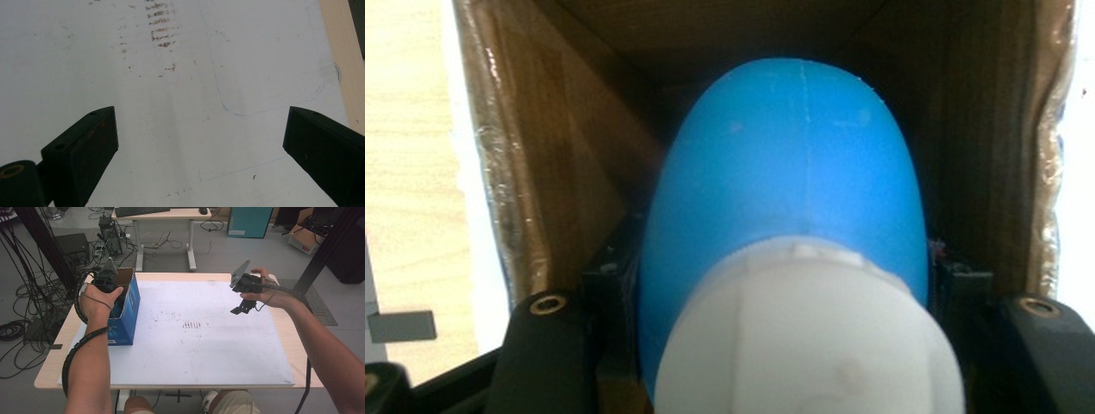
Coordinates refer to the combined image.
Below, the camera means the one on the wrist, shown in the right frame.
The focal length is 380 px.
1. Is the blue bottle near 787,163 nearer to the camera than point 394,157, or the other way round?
the blue bottle near 787,163
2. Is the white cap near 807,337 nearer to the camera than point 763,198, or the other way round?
the white cap near 807,337
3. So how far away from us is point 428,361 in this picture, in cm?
26.7 centimetres
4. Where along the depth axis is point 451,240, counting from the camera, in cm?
25.3 centimetres
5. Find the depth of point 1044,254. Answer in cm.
7.0 centimetres
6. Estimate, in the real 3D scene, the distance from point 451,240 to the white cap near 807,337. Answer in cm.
28.5 centimetres
